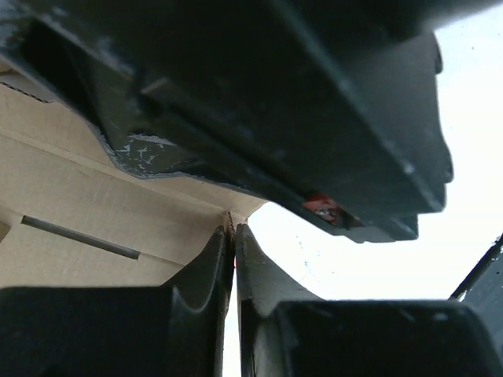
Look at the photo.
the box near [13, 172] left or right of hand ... left
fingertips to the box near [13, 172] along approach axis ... 0.4 in
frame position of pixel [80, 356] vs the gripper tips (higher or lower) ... lower
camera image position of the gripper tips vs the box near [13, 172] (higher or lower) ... lower
